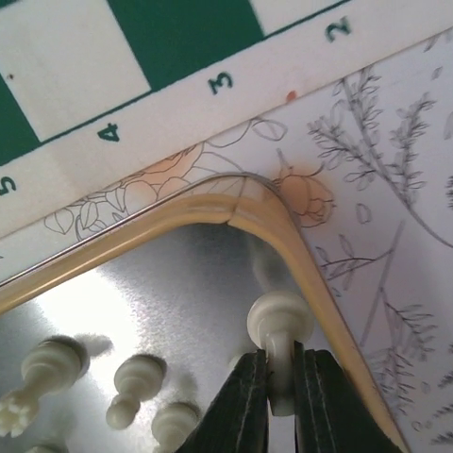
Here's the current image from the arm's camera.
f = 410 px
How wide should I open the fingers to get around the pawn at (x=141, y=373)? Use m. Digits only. 0.013
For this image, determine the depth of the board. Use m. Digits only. 0.117
